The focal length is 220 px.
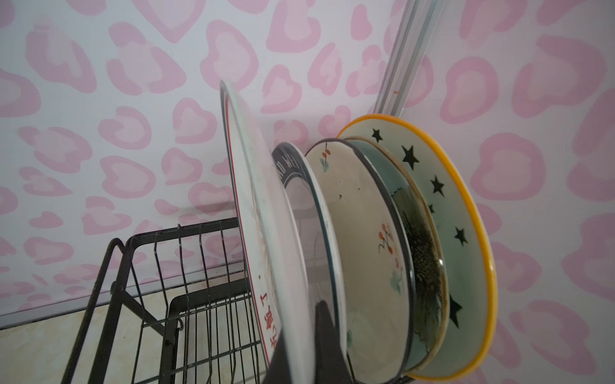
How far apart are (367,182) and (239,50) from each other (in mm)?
232

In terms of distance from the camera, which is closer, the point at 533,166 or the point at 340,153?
the point at 340,153

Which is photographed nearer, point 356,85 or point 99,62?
point 99,62

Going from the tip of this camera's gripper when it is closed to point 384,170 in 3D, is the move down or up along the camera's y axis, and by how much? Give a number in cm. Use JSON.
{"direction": "up", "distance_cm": 6.6}

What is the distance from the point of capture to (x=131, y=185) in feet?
1.076

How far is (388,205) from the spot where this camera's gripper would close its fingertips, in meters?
0.074

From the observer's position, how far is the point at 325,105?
343 millimetres

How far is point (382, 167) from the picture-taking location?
6.00 inches

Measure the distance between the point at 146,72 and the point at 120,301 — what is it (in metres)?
0.236

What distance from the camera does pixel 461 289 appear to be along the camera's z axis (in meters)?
0.137

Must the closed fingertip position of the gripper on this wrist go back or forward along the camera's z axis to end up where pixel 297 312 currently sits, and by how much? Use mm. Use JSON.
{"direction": "back", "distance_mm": 26}

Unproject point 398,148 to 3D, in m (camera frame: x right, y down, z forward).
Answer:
(0.074, -0.034, 0.172)

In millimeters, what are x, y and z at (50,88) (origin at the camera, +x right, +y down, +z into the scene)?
(-279, -108, 235)

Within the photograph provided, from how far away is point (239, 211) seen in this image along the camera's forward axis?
0.195 meters

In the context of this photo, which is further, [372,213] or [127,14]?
[127,14]

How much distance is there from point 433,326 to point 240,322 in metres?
0.378

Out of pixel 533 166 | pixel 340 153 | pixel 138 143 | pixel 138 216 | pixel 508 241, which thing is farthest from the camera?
pixel 138 216

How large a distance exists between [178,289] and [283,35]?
0.479 metres

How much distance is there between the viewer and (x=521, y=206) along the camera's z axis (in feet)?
0.750

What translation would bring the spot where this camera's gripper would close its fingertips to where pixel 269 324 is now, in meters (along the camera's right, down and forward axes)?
(-0.027, 0.046, 0.074)

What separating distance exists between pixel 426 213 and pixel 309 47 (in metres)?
0.258

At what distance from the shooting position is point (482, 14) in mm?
236

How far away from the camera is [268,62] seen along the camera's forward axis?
282mm

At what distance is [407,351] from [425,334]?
28mm

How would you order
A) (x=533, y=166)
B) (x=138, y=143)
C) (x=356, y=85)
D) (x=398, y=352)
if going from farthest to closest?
1. (x=356, y=85)
2. (x=138, y=143)
3. (x=533, y=166)
4. (x=398, y=352)

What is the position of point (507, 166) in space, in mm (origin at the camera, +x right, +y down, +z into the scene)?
(222, -28, 235)

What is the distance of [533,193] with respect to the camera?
0.218 m
